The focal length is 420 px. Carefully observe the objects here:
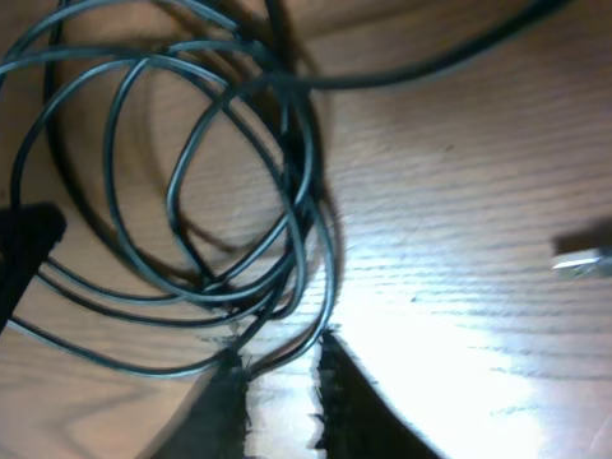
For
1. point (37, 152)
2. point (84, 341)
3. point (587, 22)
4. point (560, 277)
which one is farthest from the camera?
point (84, 341)

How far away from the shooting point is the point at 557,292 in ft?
0.55

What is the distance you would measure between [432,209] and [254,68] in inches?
3.75

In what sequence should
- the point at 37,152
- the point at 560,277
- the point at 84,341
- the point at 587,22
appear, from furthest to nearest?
1. the point at 84,341
2. the point at 37,152
3. the point at 560,277
4. the point at 587,22

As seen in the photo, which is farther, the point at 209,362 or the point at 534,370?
the point at 209,362

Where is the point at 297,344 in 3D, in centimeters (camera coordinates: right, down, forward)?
(-0.4, 5.7, 20.5)

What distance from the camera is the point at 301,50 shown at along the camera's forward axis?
0.17 meters

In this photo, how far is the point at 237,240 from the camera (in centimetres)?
19.9

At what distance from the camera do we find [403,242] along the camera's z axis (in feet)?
0.58

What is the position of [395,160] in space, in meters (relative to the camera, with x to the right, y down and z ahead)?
(0.036, -0.028, 0.170)

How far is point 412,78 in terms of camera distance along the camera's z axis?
0.16 meters

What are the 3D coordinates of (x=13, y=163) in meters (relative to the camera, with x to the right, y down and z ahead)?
(-0.173, -0.039, 0.228)

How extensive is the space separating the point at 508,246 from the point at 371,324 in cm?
6.5

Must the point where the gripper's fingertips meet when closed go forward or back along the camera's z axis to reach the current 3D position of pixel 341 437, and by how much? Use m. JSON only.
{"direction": "back", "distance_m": 0.032}

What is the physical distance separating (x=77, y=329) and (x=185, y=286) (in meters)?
0.10

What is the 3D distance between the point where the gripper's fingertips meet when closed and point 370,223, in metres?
0.10

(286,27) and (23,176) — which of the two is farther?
(23,176)

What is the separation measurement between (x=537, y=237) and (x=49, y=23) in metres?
0.23

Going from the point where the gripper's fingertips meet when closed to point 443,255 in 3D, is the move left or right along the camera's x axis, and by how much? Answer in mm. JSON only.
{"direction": "right", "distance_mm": 64}

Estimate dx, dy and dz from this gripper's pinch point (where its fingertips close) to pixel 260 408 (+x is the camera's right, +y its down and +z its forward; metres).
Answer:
(-0.016, 0.062, 0.126)

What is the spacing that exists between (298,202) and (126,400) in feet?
0.58

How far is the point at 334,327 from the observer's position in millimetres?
196

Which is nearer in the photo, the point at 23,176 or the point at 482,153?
the point at 482,153

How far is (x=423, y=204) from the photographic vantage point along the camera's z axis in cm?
17.1

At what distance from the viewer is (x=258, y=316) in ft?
0.67

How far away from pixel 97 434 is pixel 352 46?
0.923 feet

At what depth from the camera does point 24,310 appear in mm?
257
